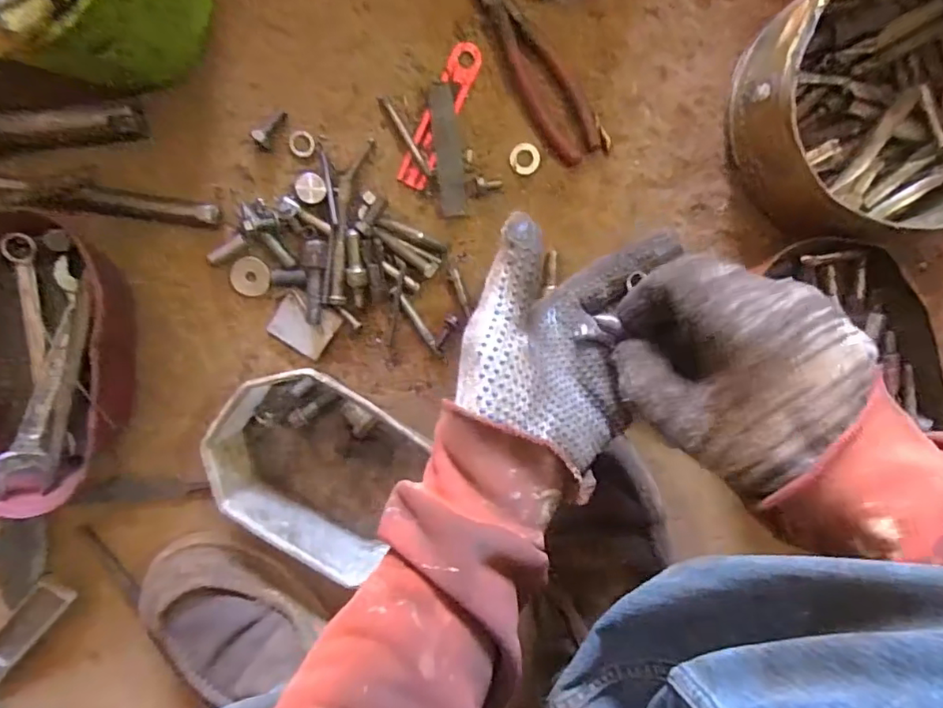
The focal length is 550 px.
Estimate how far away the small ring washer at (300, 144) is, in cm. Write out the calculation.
Opposite edges: (302, 130), (302, 159)
True size ≈ 2.3 cm
Size in the image = 159 - 130 = 29 px
Depth = focal length · true size / size in the image = 550 · 2.3 / 29 = 43.6 cm
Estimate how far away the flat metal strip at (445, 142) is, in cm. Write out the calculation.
Opposite edges: (442, 82), (455, 217)
True size ≈ 10.3 cm
Size in the image = √((455 - 442)² + (217 - 82)²) = 136 px
Depth = focal length · true size / size in the image = 550 · 10.3 / 136 = 41.7 cm
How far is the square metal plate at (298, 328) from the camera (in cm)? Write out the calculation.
Opposite edges: (277, 307), (330, 341)
True size ≈ 5.3 cm
Size in the image = √((330 - 277)² + (341 - 307)²) = 63 px
Depth = focal length · true size / size in the image = 550 · 5.3 / 63 = 46.3 cm
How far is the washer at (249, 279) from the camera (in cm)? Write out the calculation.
Opposite edges: (228, 276), (271, 276)
True size ≈ 3.5 cm
Size in the image = 271 - 228 = 43 px
Depth = focal length · true size / size in the image = 550 · 3.5 / 43 = 44.8 cm
